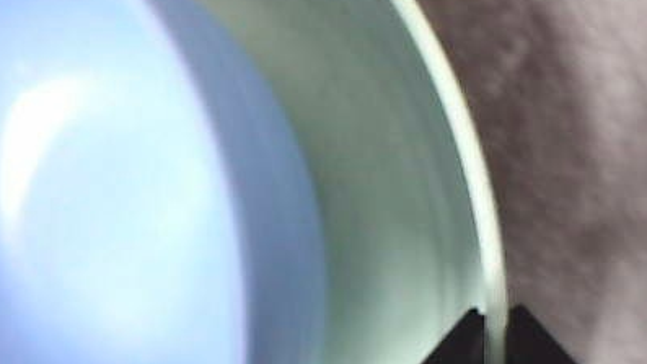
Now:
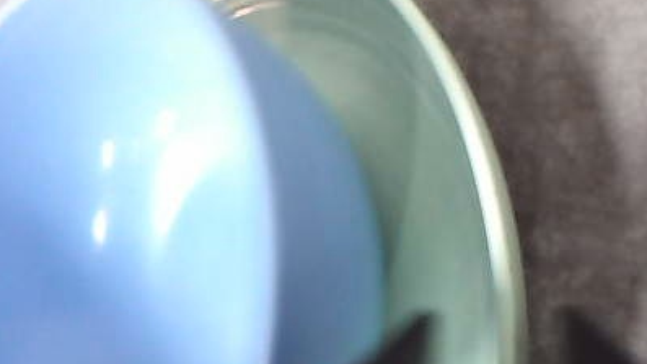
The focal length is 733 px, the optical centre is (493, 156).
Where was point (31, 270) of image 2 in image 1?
out of view
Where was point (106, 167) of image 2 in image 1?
out of view
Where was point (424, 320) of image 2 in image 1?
on the gripper
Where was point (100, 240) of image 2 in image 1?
out of view
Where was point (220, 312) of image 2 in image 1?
out of view
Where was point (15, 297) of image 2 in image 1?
out of view
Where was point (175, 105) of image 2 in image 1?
out of view
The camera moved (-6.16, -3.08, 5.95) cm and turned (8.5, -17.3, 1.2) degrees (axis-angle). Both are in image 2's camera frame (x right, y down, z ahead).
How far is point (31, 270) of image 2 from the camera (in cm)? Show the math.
Match in image 1: out of view, so can't triangulate
Depth by eye: about 19.1 cm
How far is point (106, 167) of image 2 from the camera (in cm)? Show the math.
Match in image 1: out of view, so can't triangulate
Depth by eye: about 19.7 cm
